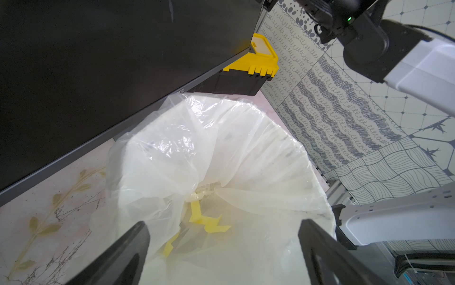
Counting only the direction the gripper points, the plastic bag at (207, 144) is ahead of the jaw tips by 12.1 centimeters.
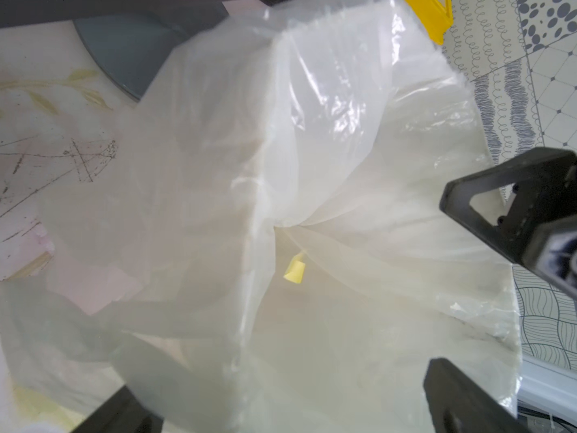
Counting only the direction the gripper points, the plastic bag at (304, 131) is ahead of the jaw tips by 3.8 centimeters.
